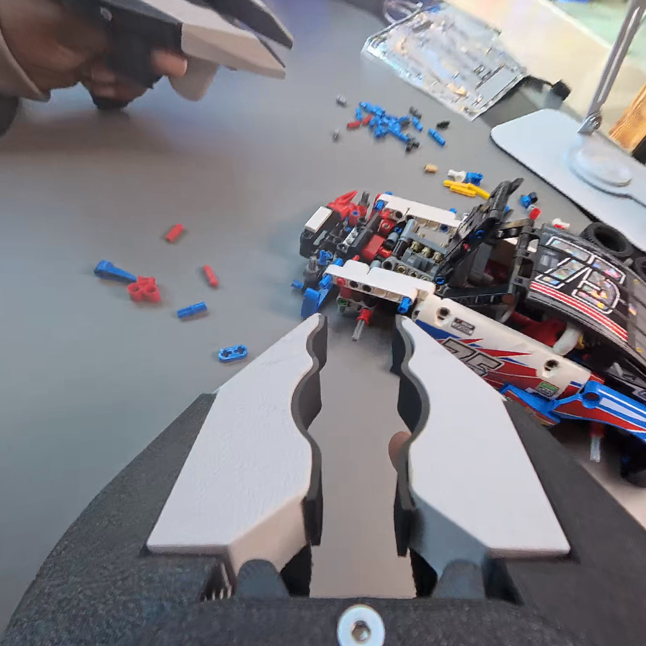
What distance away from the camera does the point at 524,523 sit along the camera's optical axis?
0.199ft

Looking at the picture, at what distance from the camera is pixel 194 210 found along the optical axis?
0.961ft

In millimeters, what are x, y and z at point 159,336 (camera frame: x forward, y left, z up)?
(228, 88, -9)

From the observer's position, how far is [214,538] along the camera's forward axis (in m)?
0.064

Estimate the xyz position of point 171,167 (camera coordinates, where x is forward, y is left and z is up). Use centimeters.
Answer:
(31.7, 10.8, 11.3)

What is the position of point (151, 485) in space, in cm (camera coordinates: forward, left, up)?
(7.4, 3.1, -3.0)

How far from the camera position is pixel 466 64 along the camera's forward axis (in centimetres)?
50.5

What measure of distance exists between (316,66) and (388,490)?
0.448m

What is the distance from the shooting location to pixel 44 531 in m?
0.165

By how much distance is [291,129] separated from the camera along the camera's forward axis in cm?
37.4

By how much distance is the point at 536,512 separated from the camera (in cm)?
6.2

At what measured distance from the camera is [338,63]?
0.471m

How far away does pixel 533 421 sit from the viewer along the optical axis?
0.269ft

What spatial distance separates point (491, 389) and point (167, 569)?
2.98 inches

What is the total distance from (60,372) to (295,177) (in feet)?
0.712

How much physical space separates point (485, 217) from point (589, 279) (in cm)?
7.0
